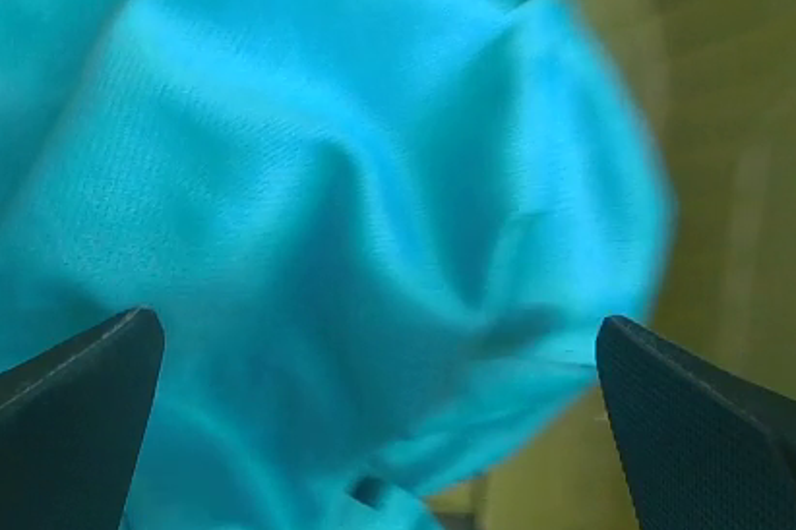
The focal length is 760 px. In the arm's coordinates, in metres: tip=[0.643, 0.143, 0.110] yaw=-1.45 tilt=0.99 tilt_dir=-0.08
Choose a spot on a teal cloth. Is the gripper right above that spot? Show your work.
Teal cloth: pixel (301, 213)
Going straight down, the gripper lands at: (371, 330)
Gap right in the image ≈ -0.014 m
Gap up in the image ≈ 0.022 m
Image right, in the arm's axes = (cos(yaw), sin(yaw)) = (cos(-1.45), sin(-1.45)) = (0.121, -0.993)
Image up, in the arm's axes = (-sin(yaw), cos(yaw)) = (0.993, 0.121)
Move = gap right * image right + gap up * image up = -0.014 * (0.121, -0.993) + 0.022 * (0.993, 0.121) = (0.020, 0.017) m
New position = tip + move = (0.643, 0.143) + (0.020, 0.017) = (0.663, 0.160) m
Distance to move = sqrt(0.020^2 + 0.017^2) = 0.026 m
Lined up (within 0.02 m)? 0.026 >= 0.02, so no
